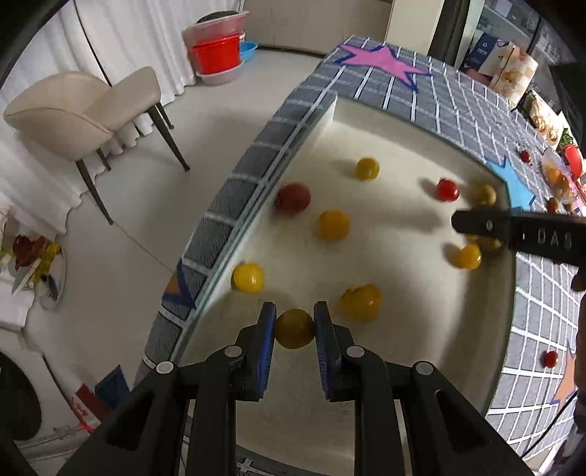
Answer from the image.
estimated depth of pixel 138,166 ... 35 in
estimated depth of pixel 353,360 ... 3 in
estimated depth of pixel 442,151 ... 7 in
estimated depth of pixel 284,204 ... 6 in
estimated depth of pixel 360,329 ... 5 in
estimated depth of pixel 363,201 ... 7 in
